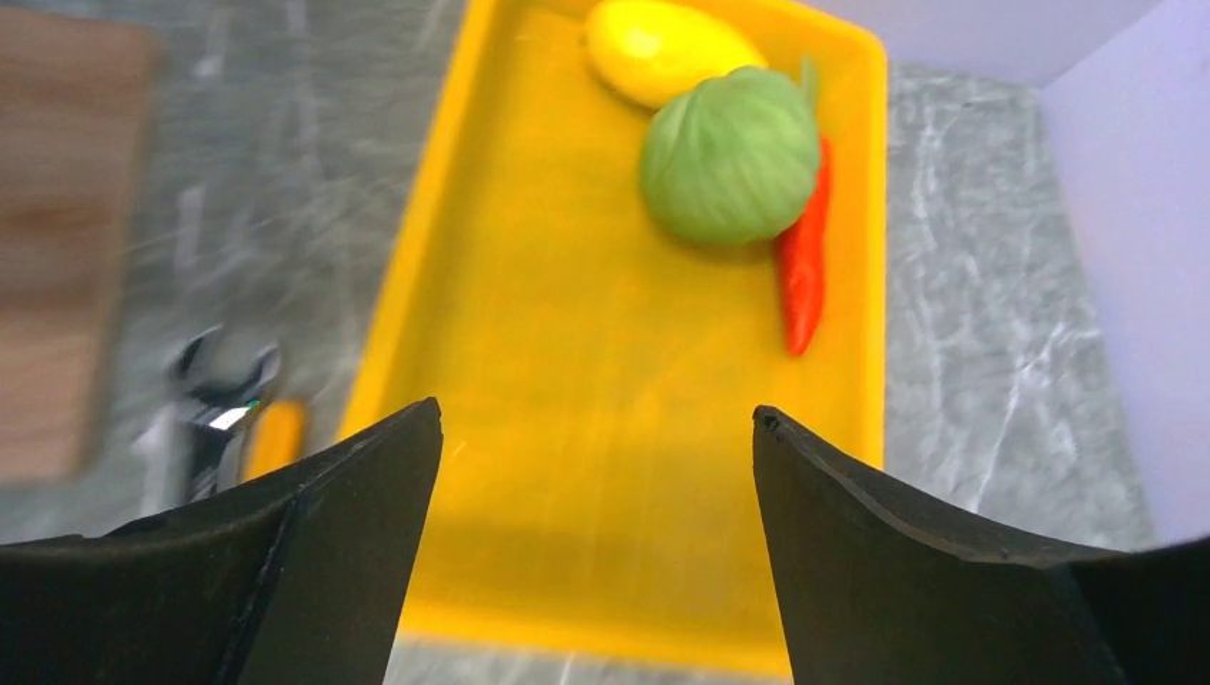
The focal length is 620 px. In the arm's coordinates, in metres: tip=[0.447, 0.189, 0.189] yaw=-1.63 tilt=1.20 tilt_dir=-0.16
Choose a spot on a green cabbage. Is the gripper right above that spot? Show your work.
Green cabbage: pixel (728, 164)
Going straight down, the gripper lands at: (520, 481)
Offset right in the image ≈ 0.085 m
Offset up in the image ≈ 0.147 m
Image right, in the arm's axes = (cos(yaw), sin(yaw)) = (cos(-1.63), sin(-1.63)) = (-0.059, -0.998)
Image up, in the arm's axes = (-sin(yaw), cos(yaw)) = (0.998, -0.059)
Move = offset right * image right + offset up * image up = 0.085 * (-0.059, -0.998) + 0.147 * (0.998, -0.059) = (0.142, -0.094) m
New position = tip + move = (0.447, 0.189) + (0.142, -0.094) = (0.589, 0.095) m
Distance to move = sqrt(0.142^2 + (-0.094)^2) = 0.170 m
Lined up (within 0.02 m)? 0.170 >= 0.02, so no
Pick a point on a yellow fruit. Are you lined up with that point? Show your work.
Yellow fruit: pixel (661, 46)
Going straight down, the gripper lands at: (520, 481)
Offset right in the image ≈ 0.064 m
Offset up in the image ≈ 0.244 m
Image right, in the arm's axes = (cos(yaw), sin(yaw)) = (cos(-1.63), sin(-1.63)) = (-0.059, -0.998)
Image up, in the arm's axes = (-sin(yaw), cos(yaw)) = (0.998, -0.059)
Move = offset right * image right + offset up * image up = 0.064 * (-0.059, -0.998) + 0.244 * (0.998, -0.059) = (0.240, -0.078) m
New position = tip + move = (0.447, 0.189) + (0.240, -0.078) = (0.687, 0.111) m
Distance to move = sqrt(0.240^2 + (-0.078)^2) = 0.252 m
Lined up (within 0.02 m)? 0.252 >= 0.02, so no
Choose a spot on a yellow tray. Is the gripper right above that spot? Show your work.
Yellow tray: pixel (585, 336)
Going straight down, the gripper lands at: (520, 481)
Offset right in the image ≈ 0.031 m
Offset up in the image ≈ 0.079 m
Image right, in the arm's axes = (cos(yaw), sin(yaw)) = (cos(-1.63), sin(-1.63)) = (-0.059, -0.998)
Image up, in the arm's axes = (-sin(yaw), cos(yaw)) = (0.998, -0.059)
Move = offset right * image right + offset up * image up = 0.031 * (-0.059, -0.998) + 0.079 * (0.998, -0.059) = (0.077, -0.036) m
New position = tip + move = (0.447, 0.189) + (0.077, -0.036) = (0.524, 0.153) m
Distance to move = sqrt(0.077^2 + (-0.036)^2) = 0.085 m
Lined up (within 0.02 m)? 0.085 >= 0.02, so no
